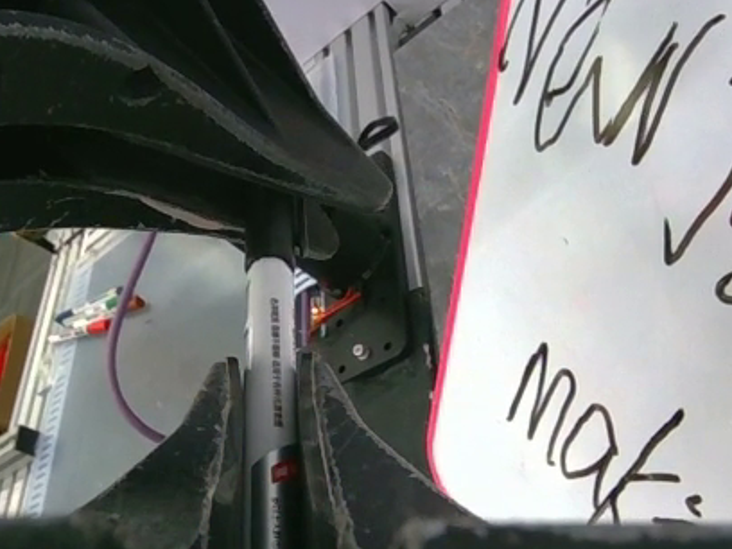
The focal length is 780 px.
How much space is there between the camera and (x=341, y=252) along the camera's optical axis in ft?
1.832

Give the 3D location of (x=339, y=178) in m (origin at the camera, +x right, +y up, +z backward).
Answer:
(-0.007, 0.023, -0.184)

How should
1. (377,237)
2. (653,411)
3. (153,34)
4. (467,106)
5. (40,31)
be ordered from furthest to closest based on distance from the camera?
(467,106) → (377,237) → (653,411) → (153,34) → (40,31)

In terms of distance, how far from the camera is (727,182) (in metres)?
0.228

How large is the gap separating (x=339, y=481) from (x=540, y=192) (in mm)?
237

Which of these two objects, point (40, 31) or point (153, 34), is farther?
point (153, 34)

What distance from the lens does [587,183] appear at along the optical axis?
282 millimetres

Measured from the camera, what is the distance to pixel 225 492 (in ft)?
0.284

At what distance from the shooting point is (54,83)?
4.79 inches

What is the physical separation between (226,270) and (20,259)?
340.6 centimetres

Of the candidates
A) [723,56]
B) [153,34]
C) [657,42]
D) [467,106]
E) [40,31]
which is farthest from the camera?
[467,106]

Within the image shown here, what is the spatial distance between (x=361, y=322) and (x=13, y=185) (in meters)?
0.420

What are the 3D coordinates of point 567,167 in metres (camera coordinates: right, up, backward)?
(0.072, 0.038, -0.290)

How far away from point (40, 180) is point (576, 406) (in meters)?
0.223

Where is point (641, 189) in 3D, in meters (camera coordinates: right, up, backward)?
(0.087, 0.027, -0.258)

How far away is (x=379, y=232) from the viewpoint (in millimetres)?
572

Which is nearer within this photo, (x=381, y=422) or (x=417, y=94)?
(x=381, y=422)

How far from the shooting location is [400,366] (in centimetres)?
51.5

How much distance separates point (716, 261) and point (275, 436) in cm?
17.2

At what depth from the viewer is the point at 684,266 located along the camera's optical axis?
24.6 centimetres

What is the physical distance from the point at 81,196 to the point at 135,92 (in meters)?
0.030

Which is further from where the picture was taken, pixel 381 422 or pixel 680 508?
pixel 381 422

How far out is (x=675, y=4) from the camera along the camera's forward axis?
238 millimetres
